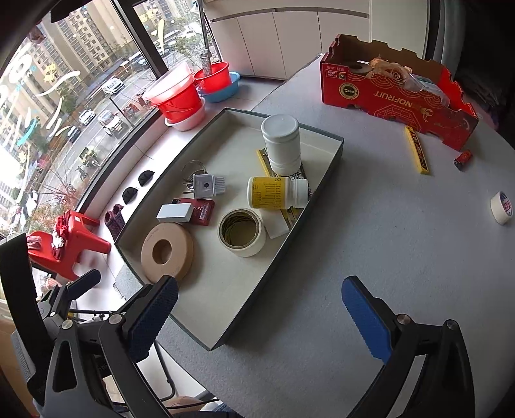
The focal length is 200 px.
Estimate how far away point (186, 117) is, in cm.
113.3
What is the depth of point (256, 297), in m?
0.200
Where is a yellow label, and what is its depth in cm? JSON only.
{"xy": [269, 190], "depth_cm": 19.6}
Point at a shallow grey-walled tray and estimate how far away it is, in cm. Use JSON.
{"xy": [222, 282], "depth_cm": 21.5}
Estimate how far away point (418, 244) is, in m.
0.181
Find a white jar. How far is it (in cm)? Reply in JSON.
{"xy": [279, 129], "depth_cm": 18.0}
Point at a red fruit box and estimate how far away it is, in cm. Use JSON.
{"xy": [378, 95], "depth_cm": 22.9}
